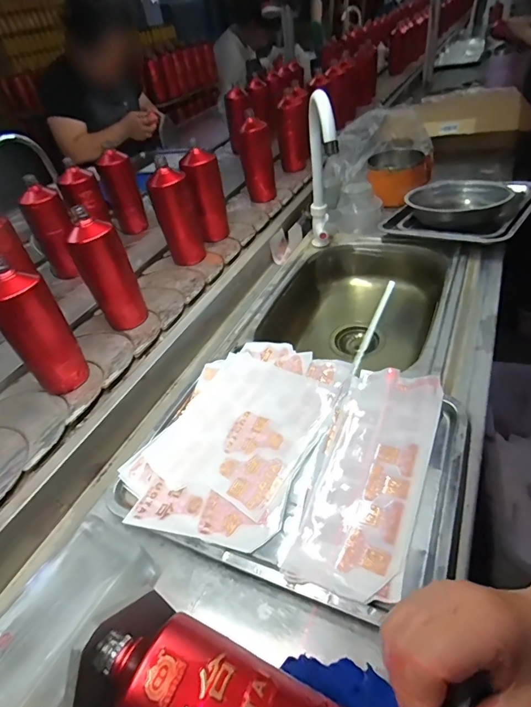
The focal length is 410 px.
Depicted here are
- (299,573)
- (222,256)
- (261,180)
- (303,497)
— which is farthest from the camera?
(261,180)

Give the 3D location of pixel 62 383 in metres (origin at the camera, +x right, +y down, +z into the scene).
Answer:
(-0.316, 0.047, 0.645)

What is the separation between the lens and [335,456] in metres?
0.514

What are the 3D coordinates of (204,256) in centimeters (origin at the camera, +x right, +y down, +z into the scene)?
(-13.6, -21.7, 92.4)

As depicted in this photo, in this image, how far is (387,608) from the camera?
37.0 cm

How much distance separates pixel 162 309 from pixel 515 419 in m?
1.088

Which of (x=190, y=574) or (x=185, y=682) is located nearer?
(x=185, y=682)

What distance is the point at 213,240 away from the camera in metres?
1.008

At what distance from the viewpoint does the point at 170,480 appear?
0.522m

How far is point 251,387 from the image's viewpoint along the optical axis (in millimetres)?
620

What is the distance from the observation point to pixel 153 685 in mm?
249

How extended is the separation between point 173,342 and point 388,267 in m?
0.516

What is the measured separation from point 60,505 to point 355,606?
1.277 ft

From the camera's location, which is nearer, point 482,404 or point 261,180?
point 482,404

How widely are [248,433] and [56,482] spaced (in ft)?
0.833

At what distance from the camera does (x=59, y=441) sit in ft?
1.902

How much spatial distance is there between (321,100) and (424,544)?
0.660 metres

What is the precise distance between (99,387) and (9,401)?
16.1 centimetres

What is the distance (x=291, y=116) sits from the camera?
3.946 ft

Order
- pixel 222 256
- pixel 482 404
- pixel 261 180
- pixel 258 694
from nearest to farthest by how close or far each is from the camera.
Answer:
pixel 258 694, pixel 482 404, pixel 222 256, pixel 261 180

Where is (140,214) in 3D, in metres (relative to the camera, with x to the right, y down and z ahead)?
(-0.334, -0.371, 1.106)

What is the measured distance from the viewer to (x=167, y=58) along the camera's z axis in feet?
6.962
